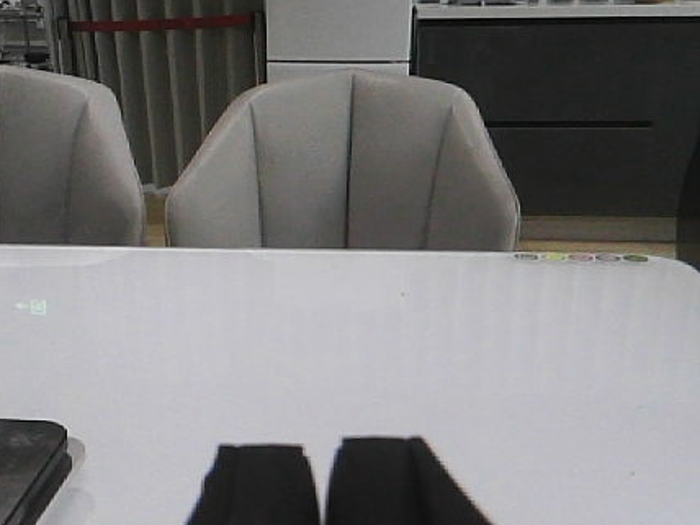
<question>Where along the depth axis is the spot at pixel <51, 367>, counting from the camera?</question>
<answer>Roughly 61.1 centimetres.</answer>
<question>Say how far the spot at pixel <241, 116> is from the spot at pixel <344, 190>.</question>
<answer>Roughly 18.2 centimetres.</answer>
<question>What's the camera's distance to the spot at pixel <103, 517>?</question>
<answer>Roughly 43.4 centimetres.</answer>
